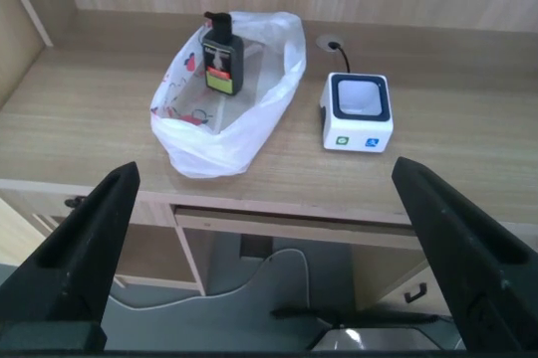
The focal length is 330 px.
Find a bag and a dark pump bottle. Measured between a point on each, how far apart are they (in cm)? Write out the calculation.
Bag: at (210, 114), depth ≈ 57.5 cm
Dark pump bottle: at (224, 50), depth ≈ 52.7 cm
Difference across the image ≈ 9.6 cm
Depth difference = 57.5 - 52.7 = 4.8 cm
Total distance = sqrt(difference across the image^2 + depth difference^2) = sqrt(9.6^2 + 4.8^2) = 10.7 cm
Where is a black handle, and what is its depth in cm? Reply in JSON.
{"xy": [409, 298], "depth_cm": 82.2}
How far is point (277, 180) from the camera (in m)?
0.503
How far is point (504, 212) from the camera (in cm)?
47.2
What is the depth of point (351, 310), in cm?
108.5
